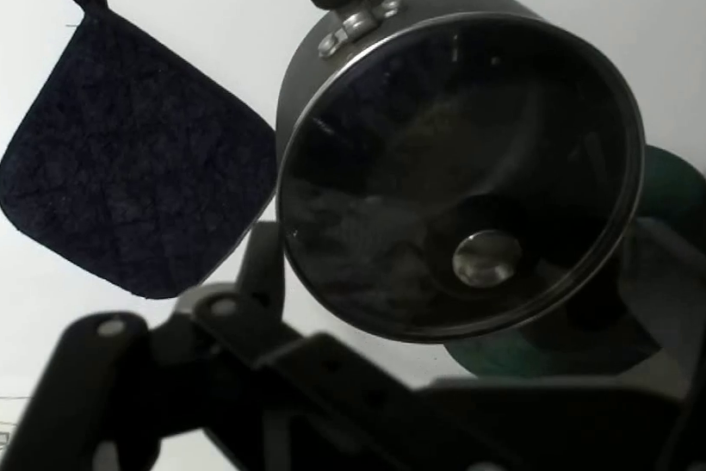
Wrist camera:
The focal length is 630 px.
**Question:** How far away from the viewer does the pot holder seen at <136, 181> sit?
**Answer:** I'd estimate 418 millimeters.

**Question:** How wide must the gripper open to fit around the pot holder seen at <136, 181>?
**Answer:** Maybe 162 millimeters.

